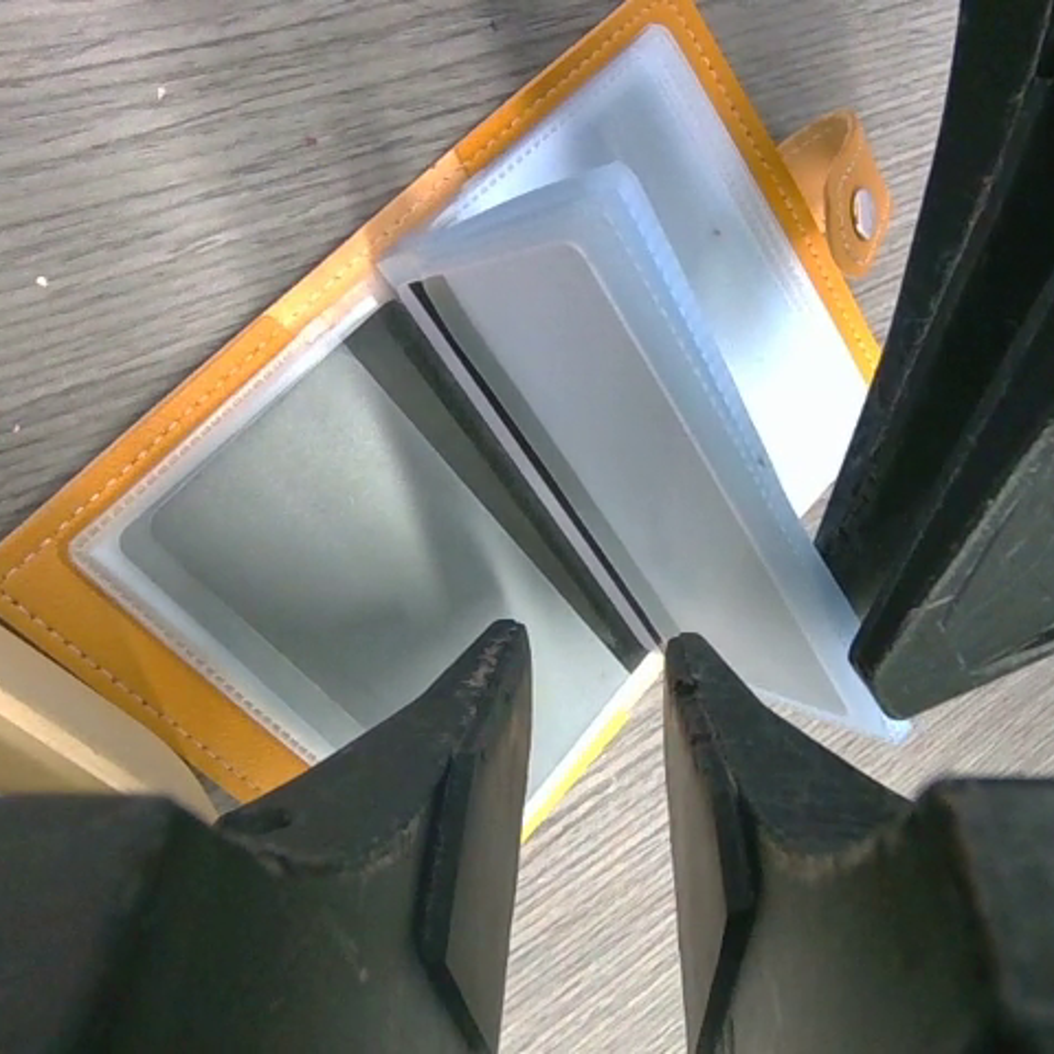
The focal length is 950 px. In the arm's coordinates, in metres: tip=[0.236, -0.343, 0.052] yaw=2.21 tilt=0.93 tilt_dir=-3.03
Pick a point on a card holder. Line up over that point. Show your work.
Card holder: at (315, 506)
Where the gripper would land: (489, 611)
Error right in the image: about -0.034 m
Error up in the image: about 0.021 m
Image right, in the arm's axes = (cos(yaw), sin(yaw)) = (cos(2.21), sin(2.21)) = (-0.597, 0.803)
Image up, in the arm's axes = (-sin(yaw), cos(yaw)) = (-0.803, -0.597)
Move = error right * image right + error up * image up = -0.034 * (-0.597, 0.803) + 0.021 * (-0.803, -0.597) = (0.003, -0.040) m
Goal = tip + move = (0.236, -0.343) + (0.003, -0.040) = (0.239, -0.383) m
Distance to move = sqrt(0.003^2 + (-0.040)^2) = 0.040 m
Already lined up (within 0.02 m)? 0.040 >= 0.02, so no
